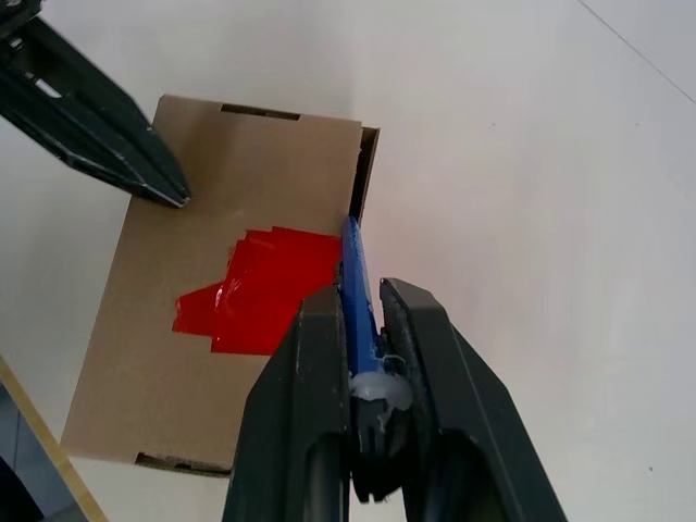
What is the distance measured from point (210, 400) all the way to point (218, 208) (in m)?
0.064

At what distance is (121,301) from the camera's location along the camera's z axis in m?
0.138

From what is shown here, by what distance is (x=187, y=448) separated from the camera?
12.6 centimetres

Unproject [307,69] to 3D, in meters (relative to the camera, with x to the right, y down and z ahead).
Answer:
(-0.021, -0.110, 0.247)

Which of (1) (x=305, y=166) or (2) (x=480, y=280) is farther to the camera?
(2) (x=480, y=280)

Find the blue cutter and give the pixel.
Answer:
(357, 273)

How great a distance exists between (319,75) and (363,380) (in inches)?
8.63

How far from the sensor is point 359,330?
0.075m

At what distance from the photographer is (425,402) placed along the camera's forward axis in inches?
2.38

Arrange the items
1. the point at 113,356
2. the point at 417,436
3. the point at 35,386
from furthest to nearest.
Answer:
the point at 35,386, the point at 113,356, the point at 417,436

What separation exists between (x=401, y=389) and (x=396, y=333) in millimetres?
13

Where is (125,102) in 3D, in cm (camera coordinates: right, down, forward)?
(-7.1, -5.2, 14.0)

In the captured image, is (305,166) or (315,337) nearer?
(315,337)

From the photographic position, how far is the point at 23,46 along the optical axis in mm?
132

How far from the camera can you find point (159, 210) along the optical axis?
0.150m

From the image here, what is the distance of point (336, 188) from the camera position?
0.497 ft

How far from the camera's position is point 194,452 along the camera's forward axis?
0.413 feet

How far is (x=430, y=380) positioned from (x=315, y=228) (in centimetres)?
9.2
